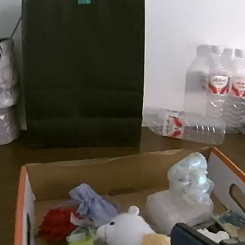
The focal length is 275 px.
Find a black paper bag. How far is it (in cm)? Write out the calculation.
Position in the image: (82, 69)
Endpoints: (23, 72), (144, 71)
Span in pixels = √((144 − 23)² + (72 − 71)²) = 121 px
Physical span ≈ 25.0 cm
Depth = focal length × physical span ÷ span in pixels = 275 × 25.0 ÷ 121 = 56.8 cm
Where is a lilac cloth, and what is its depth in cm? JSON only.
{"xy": [91, 203], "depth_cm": 40.1}
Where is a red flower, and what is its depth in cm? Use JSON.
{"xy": [54, 224], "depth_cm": 35.7}
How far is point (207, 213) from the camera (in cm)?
35.5
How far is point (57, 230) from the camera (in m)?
0.35
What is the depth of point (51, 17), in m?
0.50
